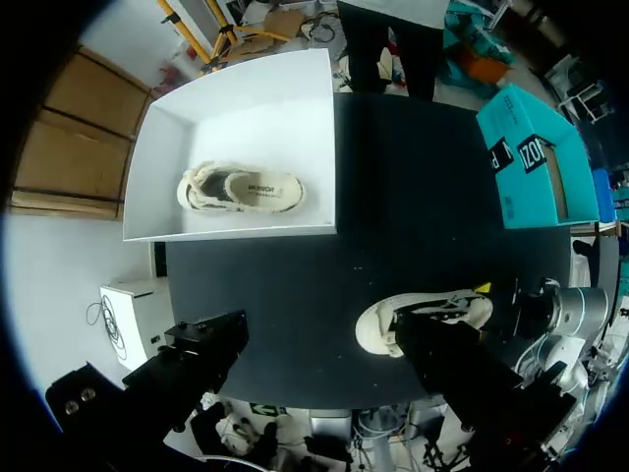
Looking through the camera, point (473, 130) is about 333 mm away.
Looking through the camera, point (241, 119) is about 370 mm away.
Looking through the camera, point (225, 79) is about 265 mm away.
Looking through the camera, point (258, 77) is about 279 mm away.
